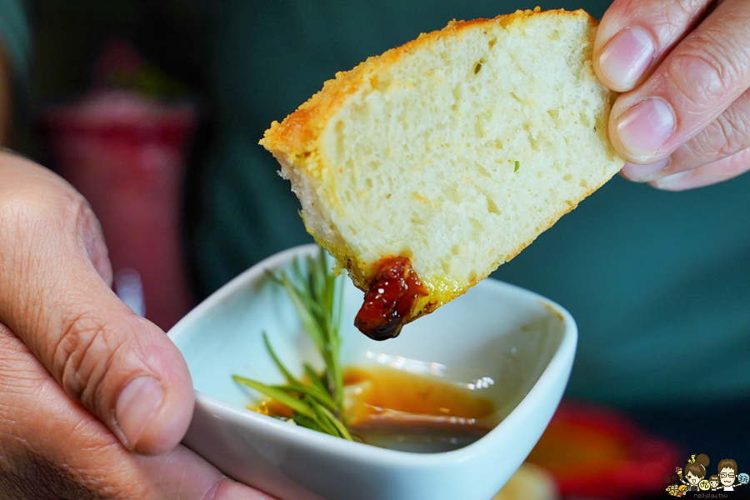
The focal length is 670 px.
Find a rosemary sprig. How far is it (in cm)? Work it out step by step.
Pixel: (327, 341)
Opposite edges: (312, 257), (313, 429)
Apparent size = sqrt((313 - 312)^2 + (429 - 257)^2) = 172 px
Actual size: about 4.9 cm
Depth = focal length * actual size / apparent size = 670 * 4.9 / 172 = 19.1 cm
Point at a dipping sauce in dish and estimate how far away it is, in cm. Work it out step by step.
Pixel: (407, 410)
Opposite edges: (251, 408), (496, 422)
Apparent size = sqrt((496 - 251)^2 + (422 - 408)^2) = 245 px
Actual size: about 6.5 cm
Depth = focal length * actual size / apparent size = 670 * 6.5 / 245 = 17.8 cm
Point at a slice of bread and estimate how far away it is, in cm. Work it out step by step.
Pixel: (451, 152)
Opposite edges: (308, 230), (593, 72)
Apparent size = sqrt((593 - 308)^2 + (230 - 72)^2) = 326 px
Actual size: about 6.3 cm
Depth = focal length * actual size / apparent size = 670 * 6.3 / 326 = 12.9 cm
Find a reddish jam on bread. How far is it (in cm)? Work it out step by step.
Pixel: (389, 299)
Opposite edges: (372, 338), (407, 258)
Apparent size = sqrt((407 - 372)^2 + (338 - 258)^2) = 87 px
Actual size: about 1.6 cm
Depth = focal length * actual size / apparent size = 670 * 1.6 / 87 = 12.3 cm
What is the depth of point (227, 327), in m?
0.176
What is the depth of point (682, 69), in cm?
13.8
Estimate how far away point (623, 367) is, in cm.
24.4
